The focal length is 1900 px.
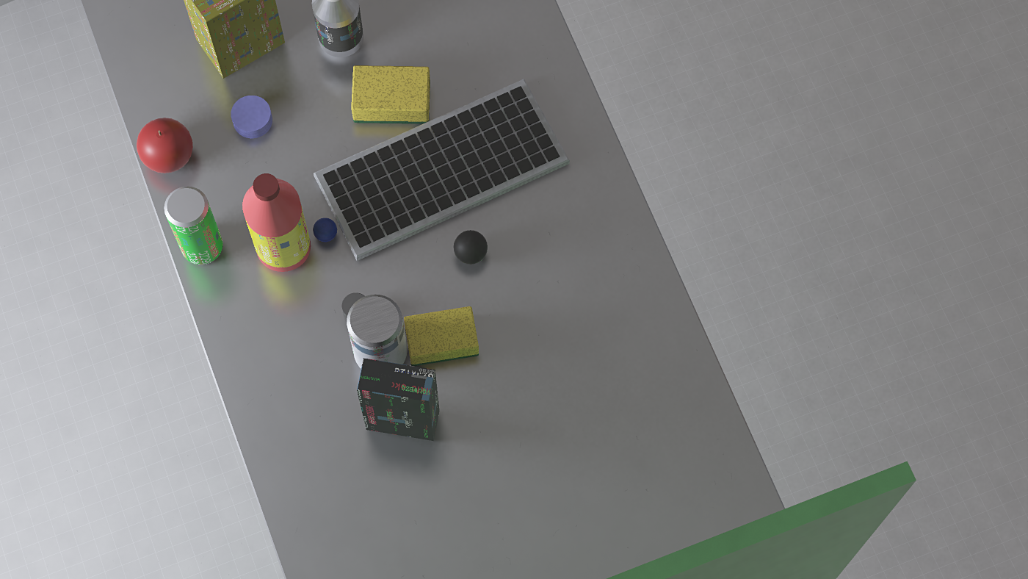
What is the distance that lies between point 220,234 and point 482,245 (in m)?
0.336

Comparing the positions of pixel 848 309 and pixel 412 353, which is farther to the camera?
pixel 848 309

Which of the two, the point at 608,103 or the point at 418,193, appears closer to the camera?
the point at 418,193

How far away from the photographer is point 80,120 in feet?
11.035

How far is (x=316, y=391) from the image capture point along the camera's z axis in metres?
2.342

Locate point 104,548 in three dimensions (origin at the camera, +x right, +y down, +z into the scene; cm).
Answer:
(-66.6, 42.1, 309.9)

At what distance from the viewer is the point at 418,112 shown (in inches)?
95.80

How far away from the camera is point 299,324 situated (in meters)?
2.372

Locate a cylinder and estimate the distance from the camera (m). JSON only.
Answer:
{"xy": [251, 117], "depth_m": 2.446}

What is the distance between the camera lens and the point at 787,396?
3196 millimetres

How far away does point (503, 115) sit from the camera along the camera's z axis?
2.454 m

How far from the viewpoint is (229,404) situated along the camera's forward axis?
2.336 meters

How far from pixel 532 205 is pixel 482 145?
0.102 meters

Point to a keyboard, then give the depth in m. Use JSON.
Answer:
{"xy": [440, 169], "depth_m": 2.427}

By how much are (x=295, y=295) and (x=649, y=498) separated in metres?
0.509

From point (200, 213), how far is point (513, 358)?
1.383 ft

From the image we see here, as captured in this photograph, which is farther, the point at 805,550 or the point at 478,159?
the point at 478,159

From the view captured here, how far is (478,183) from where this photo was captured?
2.421m

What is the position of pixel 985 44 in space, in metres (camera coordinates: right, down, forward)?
(0.848, -0.441, 3.426)
